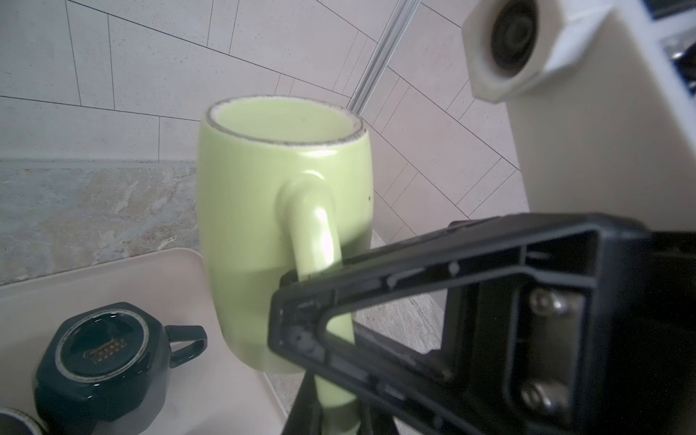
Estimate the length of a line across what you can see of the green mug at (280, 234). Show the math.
Physical size ~ 5.8 cm
Opposite edges: (199, 234), (371, 234)
Size in pixels = 371 - 199 = 172 px
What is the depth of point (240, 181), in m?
0.07
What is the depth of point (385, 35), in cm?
59.0
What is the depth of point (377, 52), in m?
0.61
